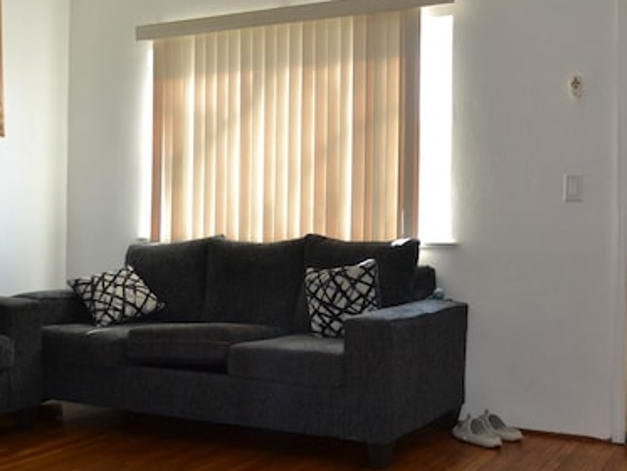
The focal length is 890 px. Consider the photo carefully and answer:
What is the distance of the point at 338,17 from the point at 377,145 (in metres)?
0.70

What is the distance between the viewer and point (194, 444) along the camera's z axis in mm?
3914

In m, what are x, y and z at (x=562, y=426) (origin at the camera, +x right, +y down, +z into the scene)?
(1.13, 0.86, 3.97)

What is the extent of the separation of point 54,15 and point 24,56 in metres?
0.36

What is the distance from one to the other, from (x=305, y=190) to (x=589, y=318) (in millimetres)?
1604

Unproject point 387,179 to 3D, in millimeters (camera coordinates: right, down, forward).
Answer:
(370, -281, 4403)

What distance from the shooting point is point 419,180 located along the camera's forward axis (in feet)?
14.3

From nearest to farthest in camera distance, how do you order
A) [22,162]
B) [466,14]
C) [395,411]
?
[395,411]
[466,14]
[22,162]

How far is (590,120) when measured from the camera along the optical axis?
3.92m

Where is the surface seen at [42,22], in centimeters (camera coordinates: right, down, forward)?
(-162, -127, 538)

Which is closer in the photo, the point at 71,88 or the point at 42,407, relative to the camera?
the point at 42,407

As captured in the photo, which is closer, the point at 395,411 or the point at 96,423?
the point at 395,411

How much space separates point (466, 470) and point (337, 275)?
3.44 feet

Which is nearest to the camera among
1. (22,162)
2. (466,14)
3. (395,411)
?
(395,411)

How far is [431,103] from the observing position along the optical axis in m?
4.42

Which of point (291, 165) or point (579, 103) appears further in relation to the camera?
point (291, 165)

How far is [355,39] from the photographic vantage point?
4498 mm

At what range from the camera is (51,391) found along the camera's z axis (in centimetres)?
428

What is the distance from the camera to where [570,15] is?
3977 millimetres

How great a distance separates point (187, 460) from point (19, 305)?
3.57ft

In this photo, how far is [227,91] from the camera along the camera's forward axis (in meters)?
4.93

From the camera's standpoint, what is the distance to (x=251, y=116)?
15.9ft

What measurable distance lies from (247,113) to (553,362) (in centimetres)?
210
